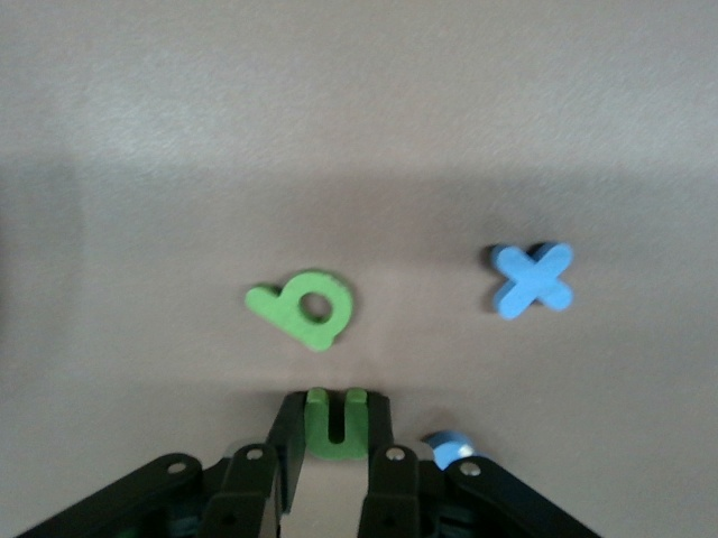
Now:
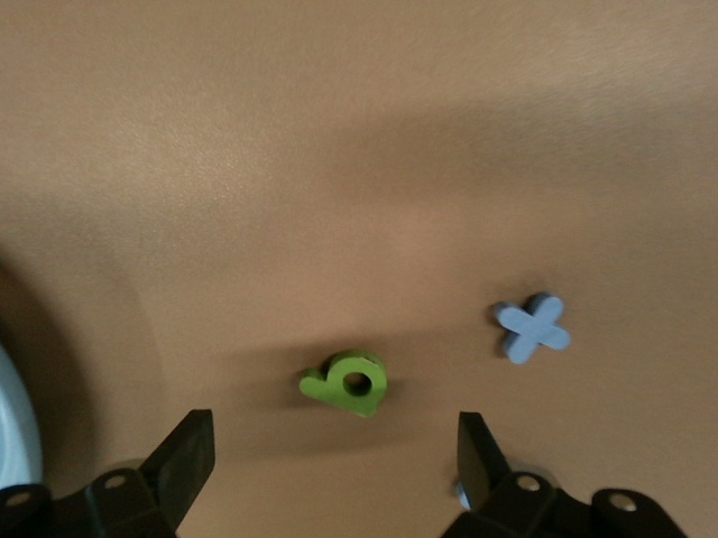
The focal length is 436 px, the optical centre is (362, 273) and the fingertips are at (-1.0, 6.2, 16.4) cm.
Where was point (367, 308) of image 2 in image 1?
[345, 225]
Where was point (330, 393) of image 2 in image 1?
[281, 313]
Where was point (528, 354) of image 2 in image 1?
[522, 310]
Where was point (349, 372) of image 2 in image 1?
[309, 291]
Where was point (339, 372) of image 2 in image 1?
[296, 289]
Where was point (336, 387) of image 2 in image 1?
[289, 306]
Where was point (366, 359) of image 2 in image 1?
[332, 279]
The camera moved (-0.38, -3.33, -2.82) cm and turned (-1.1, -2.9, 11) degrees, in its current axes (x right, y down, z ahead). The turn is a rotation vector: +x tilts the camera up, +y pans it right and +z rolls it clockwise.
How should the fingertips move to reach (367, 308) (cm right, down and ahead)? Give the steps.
Match in image 1: (345, 225)
Lens distortion: small
Without the rotation = (345, 225) rotated by (1.1, 2.9, -11) degrees = (357, 219)
Disparity in y = 219 − 308 = -89 px
Pixels from centre = 219 − 273 = -54 px
Depth = (focal length × move down − pixels from centre × move ahead) ÷ disparity = (436 × (-3.33) − (-54) × (-2.82)) ÷ (-89) = (-1451.88 − 152.28) ÷ (-89) = -1604.16 ÷ (-89) = 18.0 cm
Right of the camera = (x − centre x) × depth ÷ focal length = (367 − 362) × 18.0 ÷ 436 = 0.2 cm
Down from the camera = (y − centre y) × depth ÷ focal length = (308 − 273) × 18.0 ÷ 436 = 1.4 cm
Offset = (right, down, depth) − fingertips = (0.2, 1.4, 18.0) − (-1.0, 6.2, 16.4) = (1.2, -4.8, 1.6) cm
Would the fingertips close on that exact spot? no
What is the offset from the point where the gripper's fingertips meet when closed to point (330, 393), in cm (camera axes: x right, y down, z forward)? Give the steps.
Match in image 1: (281, 313)
Lens distortion: small
Without the rotation = (281, 313) rotated by (1.1, 2.9, -11) degrees = (312, 317)
Disparity in y = 317 − 393 = -76 px
Pixels from centre = 317 − 273 = 44 px
Depth = (focal length × move down − pixels from centre × move ahead) ÷ disparity = (436 × (-3.33) − 44 × (-2.82)) ÷ (-76) = (-1451.88 − (-124.08)) ÷ (-76) = -1327.8 ÷ (-76) = 17.5 cm
Right of the camera = (x − centre x) × depth ÷ focal length = (330 − 362) × 17.5 ÷ 436 = -1.3 cm
Down from the camera = (y − centre y) × depth ÷ focal length = (393 − 273) × 17.5 ÷ 436 = 4.8 cm
Offset = (right, down, depth) − fingertips = (-1.3, 4.8, 17.5) − (-1.0, 6.2, 16.4) = (-0.3, -1.4, 1.1) cm
Would the fingertips close on that exact spot? maybe
